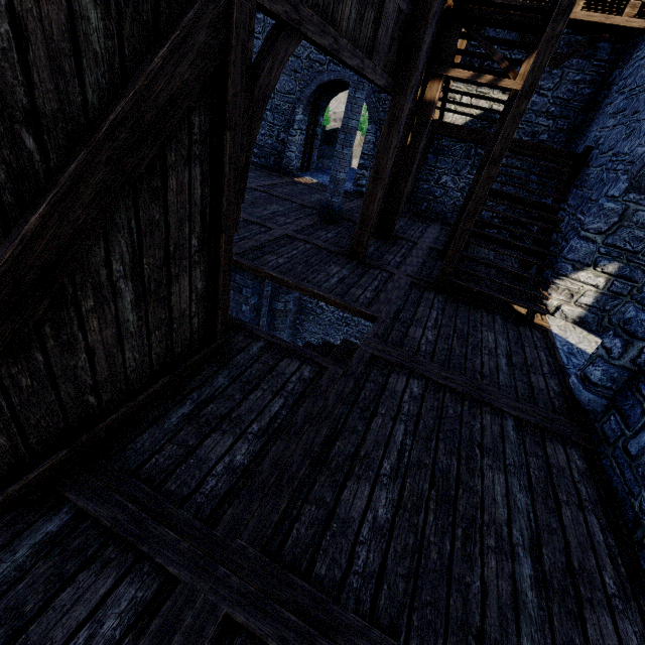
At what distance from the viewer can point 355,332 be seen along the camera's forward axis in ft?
54.3

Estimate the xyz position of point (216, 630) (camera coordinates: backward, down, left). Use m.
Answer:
(-1.78, 1.70, 0.59)

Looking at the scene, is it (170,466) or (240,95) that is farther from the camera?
(170,466)

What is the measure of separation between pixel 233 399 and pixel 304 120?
13.7m

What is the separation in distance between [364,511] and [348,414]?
96 cm

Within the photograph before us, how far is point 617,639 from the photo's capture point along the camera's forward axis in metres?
2.17

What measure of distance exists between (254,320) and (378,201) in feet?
11.4

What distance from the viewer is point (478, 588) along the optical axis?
2252mm

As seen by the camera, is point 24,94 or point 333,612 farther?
point 333,612

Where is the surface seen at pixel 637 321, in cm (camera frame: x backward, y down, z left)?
(-350, -1, -342)

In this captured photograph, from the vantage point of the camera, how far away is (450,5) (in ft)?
21.2

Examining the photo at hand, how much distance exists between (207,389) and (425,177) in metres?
12.1

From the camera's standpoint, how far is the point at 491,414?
149 inches

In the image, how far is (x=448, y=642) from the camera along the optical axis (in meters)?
1.97

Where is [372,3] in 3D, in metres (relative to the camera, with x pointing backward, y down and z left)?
(-3.67, -3.63, -0.57)

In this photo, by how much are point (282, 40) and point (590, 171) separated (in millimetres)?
8602

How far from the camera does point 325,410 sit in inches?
128

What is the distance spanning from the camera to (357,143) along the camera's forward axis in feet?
70.8

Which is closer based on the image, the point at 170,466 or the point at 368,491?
the point at 170,466

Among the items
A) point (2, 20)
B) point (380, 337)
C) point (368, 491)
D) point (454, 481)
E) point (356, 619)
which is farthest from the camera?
point (380, 337)

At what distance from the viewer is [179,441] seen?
2.68 metres

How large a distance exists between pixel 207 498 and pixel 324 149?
1772 cm

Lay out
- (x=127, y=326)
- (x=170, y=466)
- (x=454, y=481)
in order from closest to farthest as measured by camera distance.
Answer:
(x=127, y=326), (x=170, y=466), (x=454, y=481)
